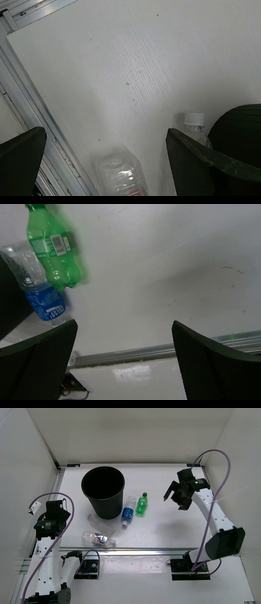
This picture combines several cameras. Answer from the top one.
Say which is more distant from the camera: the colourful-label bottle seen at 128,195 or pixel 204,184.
The colourful-label bottle seen at 128,195 is deeper.
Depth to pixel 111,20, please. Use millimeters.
Close to 358 millimeters.
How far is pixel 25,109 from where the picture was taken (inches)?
Roughly 13.1 inches.
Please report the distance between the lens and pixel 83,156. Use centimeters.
35.0 centimeters.
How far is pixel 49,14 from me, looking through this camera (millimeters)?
That's 336 millimeters.
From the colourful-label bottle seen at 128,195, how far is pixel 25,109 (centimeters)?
That's roughly 20.6 centimeters.
